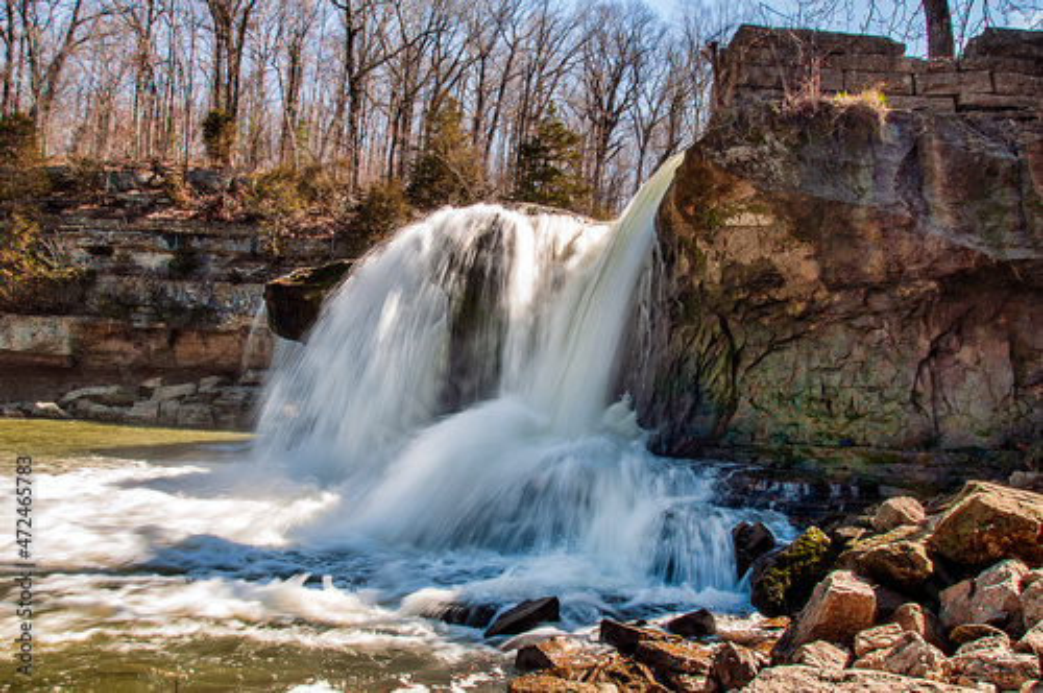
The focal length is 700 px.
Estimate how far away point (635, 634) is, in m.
3.67
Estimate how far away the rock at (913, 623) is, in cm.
322.7
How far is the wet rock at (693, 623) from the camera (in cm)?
388.7
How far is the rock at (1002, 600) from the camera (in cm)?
317.0
